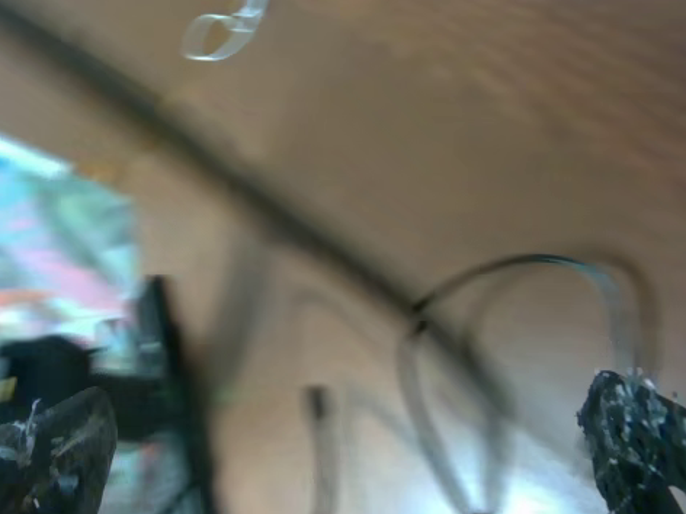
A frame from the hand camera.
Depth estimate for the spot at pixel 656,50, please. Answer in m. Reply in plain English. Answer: From the lens, the spot at pixel 656,50 is about 0.262 meters away.
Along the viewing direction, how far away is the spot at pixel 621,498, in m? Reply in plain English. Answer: Seen from the camera, the spot at pixel 621,498 lies at a depth of 0.079 meters.
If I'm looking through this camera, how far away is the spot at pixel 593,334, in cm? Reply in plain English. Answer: The spot at pixel 593,334 appears at a camera distance of 23.7 centimeters.
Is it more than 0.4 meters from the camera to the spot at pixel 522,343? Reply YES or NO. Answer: NO
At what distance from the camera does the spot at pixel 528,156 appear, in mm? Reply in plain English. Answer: The spot at pixel 528,156 sits 297 millimeters from the camera.
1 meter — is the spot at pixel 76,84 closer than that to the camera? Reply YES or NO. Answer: YES
